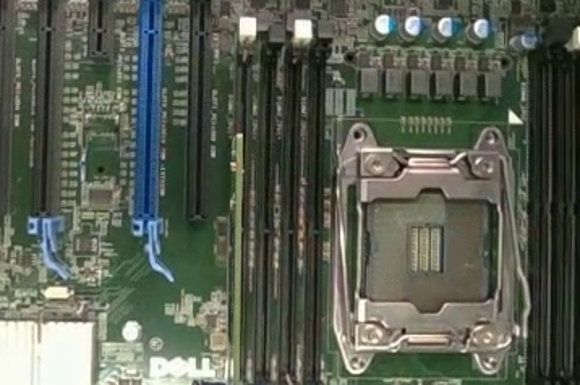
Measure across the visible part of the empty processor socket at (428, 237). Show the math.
Actual size: about 8.2 cm
Endpoints: (427, 351), (430, 150)
Apparent size = sqrt((430 - 427)^2 + (351 - 150)^2) = 201 px
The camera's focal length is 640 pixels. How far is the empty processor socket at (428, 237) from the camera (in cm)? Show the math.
Depth = focal length * actual size / apparent size = 640 * 8.2 / 201 = 26.1 cm
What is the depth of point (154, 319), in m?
0.262
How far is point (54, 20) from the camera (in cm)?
25.5
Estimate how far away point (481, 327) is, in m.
0.259
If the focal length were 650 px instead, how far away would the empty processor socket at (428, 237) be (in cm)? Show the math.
Depth = focal length * actual size / apparent size = 650 * 8.2 / 201 = 26.5 cm
